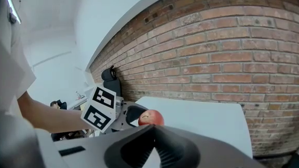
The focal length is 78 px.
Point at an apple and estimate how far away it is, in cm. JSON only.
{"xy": [150, 118], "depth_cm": 21.5}
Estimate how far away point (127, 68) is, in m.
0.76
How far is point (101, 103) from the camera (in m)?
0.14
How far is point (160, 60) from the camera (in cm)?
53.1
